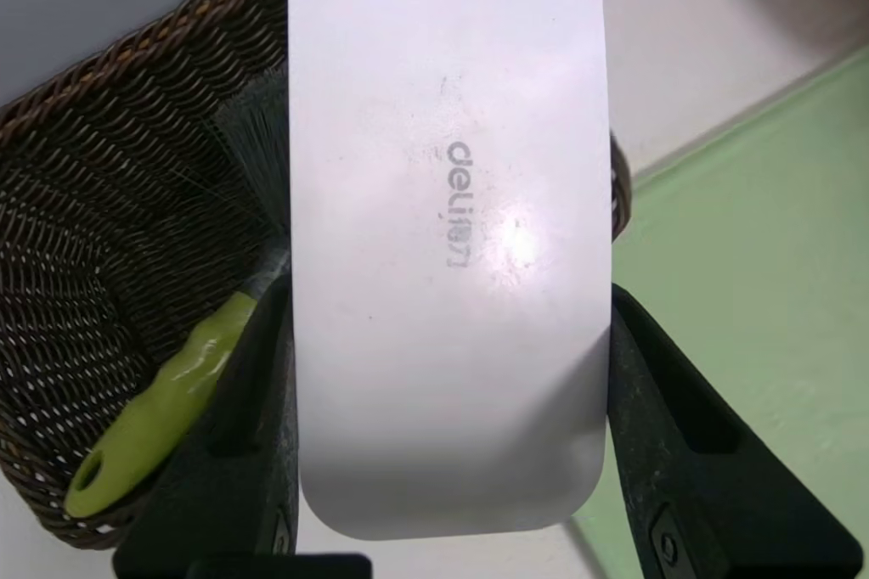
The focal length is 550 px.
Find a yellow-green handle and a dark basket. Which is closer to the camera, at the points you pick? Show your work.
Yellow-green handle: at (155, 418), depth ≈ 23.6 cm
Dark basket: at (72, 251), depth ≈ 32.0 cm
Comparison: 23.6 < 32.0
Answer: yellow-green handle
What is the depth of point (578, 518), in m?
0.305
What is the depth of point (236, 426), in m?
0.089
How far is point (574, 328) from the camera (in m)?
0.116
